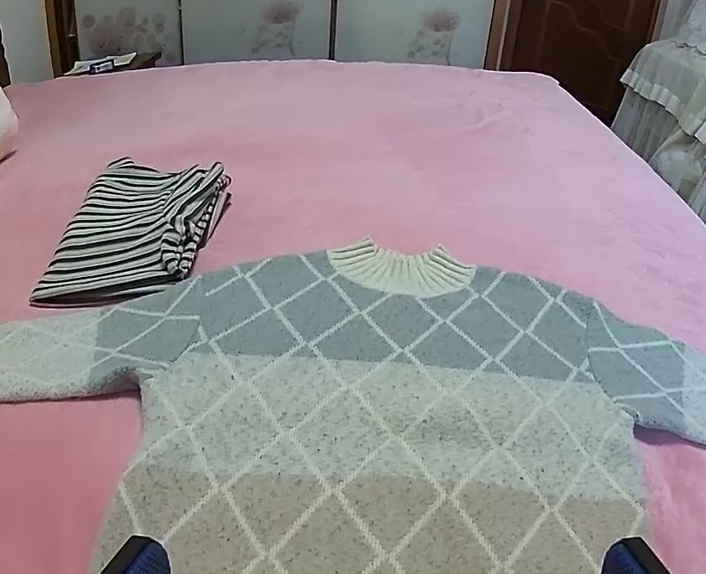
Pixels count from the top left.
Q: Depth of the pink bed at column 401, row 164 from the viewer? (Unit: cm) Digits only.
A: 88.6
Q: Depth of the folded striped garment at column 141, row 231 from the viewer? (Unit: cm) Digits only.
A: 63.0
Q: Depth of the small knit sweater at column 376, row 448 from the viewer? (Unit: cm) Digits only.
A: 40.0
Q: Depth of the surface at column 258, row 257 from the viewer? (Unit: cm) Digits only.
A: 64.4
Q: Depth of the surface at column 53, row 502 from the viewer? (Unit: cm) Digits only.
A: 34.9
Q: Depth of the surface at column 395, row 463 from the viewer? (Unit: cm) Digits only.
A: 39.0
